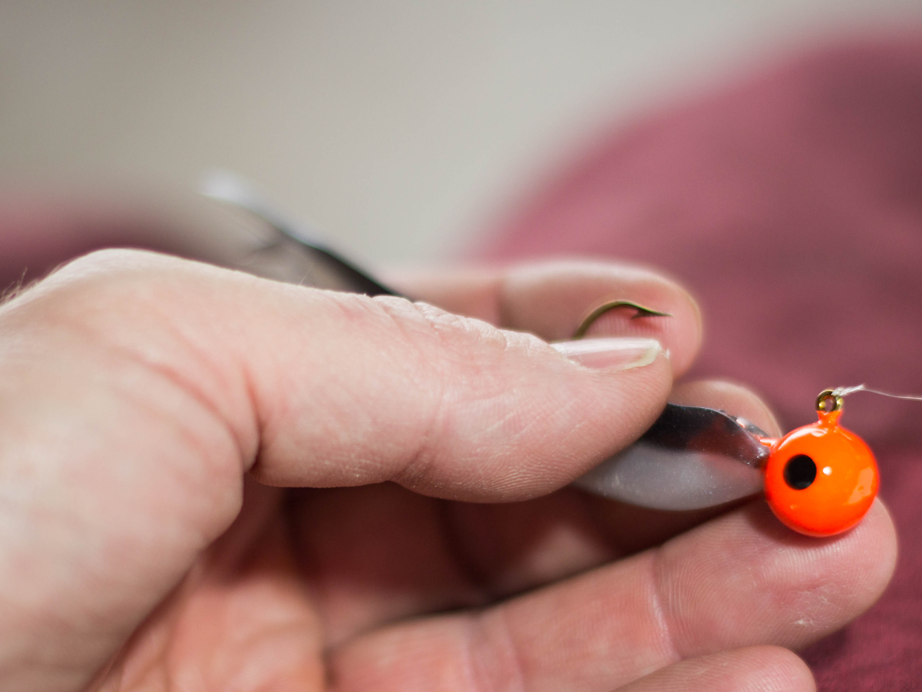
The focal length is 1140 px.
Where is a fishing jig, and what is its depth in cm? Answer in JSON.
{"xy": [672, 444], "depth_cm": 14.2}
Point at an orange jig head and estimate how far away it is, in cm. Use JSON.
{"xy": [821, 474], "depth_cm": 12.9}
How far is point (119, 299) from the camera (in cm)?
12.3
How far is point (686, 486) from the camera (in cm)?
14.2
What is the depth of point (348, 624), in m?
0.17
